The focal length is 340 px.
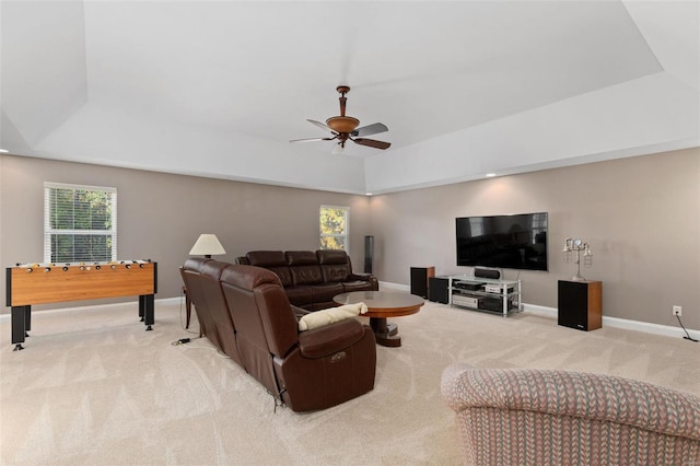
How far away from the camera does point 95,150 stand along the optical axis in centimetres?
513

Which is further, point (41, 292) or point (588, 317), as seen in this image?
point (588, 317)

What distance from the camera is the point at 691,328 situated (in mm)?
4328

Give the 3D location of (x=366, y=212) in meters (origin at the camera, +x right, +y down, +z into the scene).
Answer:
(0.46, -0.54, 9.26)

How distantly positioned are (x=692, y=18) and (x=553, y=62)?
1.41m

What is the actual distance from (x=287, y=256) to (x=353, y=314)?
11.2 ft

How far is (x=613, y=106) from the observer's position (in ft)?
13.9

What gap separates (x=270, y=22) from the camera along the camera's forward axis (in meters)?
2.96

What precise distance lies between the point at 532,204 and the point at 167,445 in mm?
5937

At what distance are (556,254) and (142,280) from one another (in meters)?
6.14

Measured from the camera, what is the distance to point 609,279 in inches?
196

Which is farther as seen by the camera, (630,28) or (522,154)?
(522,154)

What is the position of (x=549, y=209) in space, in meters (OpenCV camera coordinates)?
(3.27, -0.38, 5.63)

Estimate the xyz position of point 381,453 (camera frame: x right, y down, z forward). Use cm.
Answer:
(18, 129, 202)

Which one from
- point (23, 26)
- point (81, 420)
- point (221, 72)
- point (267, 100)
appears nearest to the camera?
point (81, 420)

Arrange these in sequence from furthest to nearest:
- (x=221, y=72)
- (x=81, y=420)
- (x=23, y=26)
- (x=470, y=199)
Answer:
(x=470, y=199) > (x=221, y=72) > (x=23, y=26) > (x=81, y=420)

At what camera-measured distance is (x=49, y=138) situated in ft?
15.7

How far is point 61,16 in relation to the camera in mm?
2908

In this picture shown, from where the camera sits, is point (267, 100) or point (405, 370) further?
point (267, 100)

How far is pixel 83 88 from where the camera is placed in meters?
4.28

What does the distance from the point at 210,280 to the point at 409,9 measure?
2.84 meters

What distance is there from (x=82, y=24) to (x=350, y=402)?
12.9 feet

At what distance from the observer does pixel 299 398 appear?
240cm
